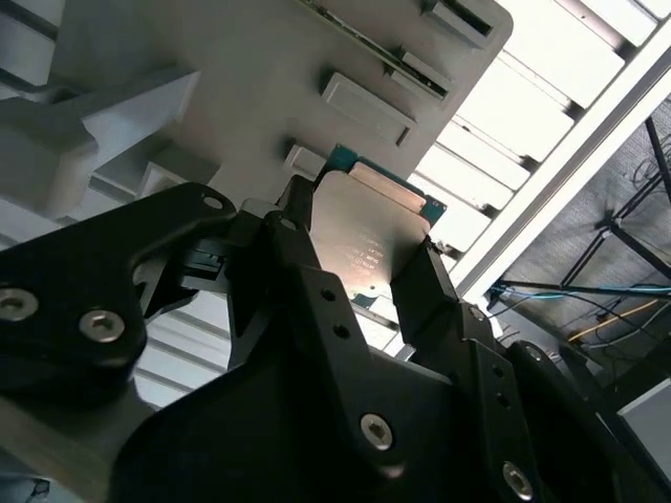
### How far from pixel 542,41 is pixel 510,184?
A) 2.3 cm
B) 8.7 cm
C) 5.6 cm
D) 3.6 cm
B

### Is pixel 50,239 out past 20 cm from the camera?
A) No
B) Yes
A

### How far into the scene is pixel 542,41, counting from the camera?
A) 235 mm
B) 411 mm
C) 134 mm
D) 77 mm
A

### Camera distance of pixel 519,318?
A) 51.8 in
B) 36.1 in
A

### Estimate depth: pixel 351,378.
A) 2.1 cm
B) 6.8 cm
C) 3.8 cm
B

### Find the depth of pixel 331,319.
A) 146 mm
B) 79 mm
B

